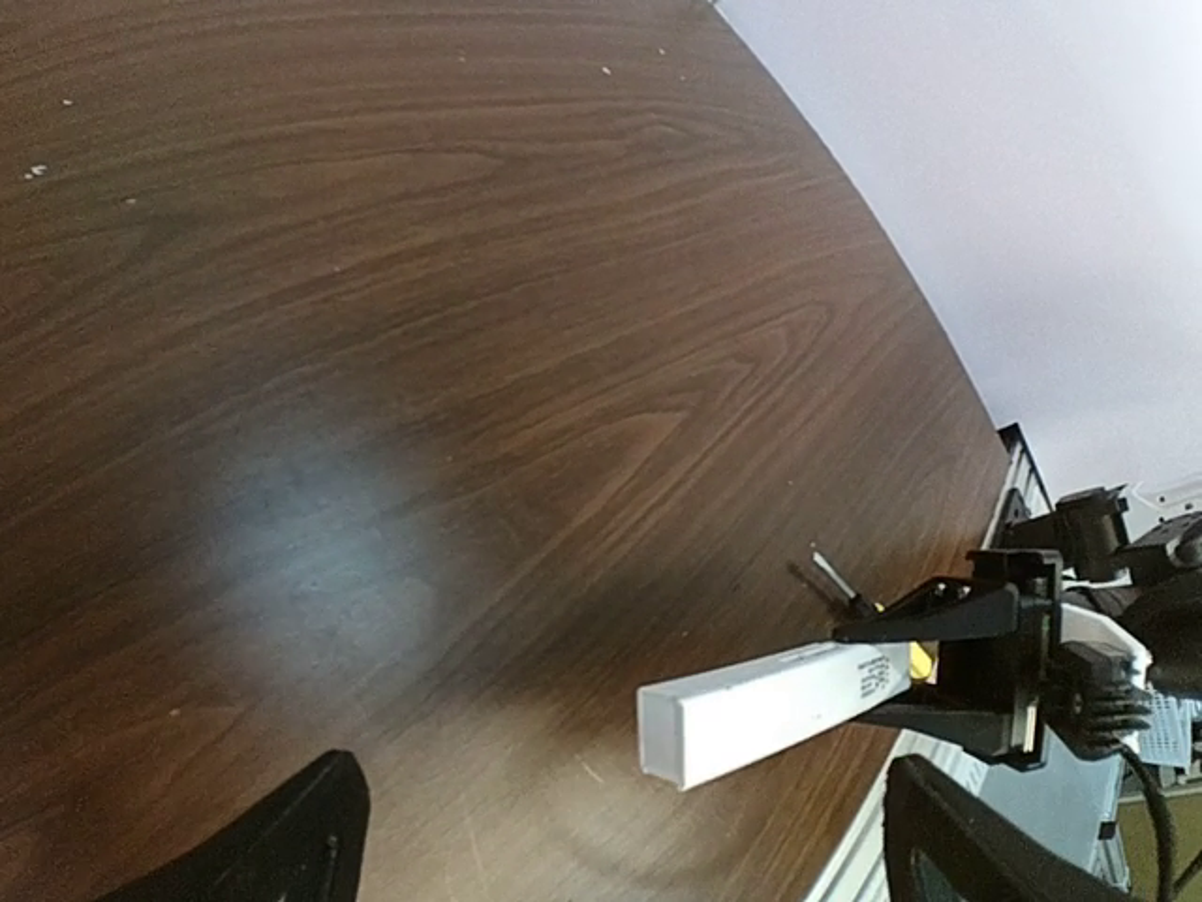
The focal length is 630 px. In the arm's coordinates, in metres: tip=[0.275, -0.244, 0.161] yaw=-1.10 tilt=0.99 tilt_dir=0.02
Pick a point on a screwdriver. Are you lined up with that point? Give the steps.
Screwdriver: pixel (921, 662)
Spot straight below the gripper: (392, 752)
Offset right in the picture ≈ 0.219 m
Offset up in the picture ≈ 0.039 m
Picture right, in the arm's axes = (cos(yaw), sin(yaw)) = (cos(-1.10), sin(-1.10)) = (0.454, -0.891)
Picture up, in the arm's axes = (-sin(yaw), cos(yaw)) = (0.891, 0.454)
Move = offset right × picture right + offset up × picture up = 0.219 × (0.454, -0.891) + 0.039 × (0.891, 0.454) = (0.134, -0.177) m
New position = tip + move = (0.275, -0.244) + (0.134, -0.177) = (0.409, -0.421) m
Length of the move = √(0.134² + (-0.177)²) = 0.222 m
Lined up (within 0.02 m)? 0.222 ≥ 0.02, so no
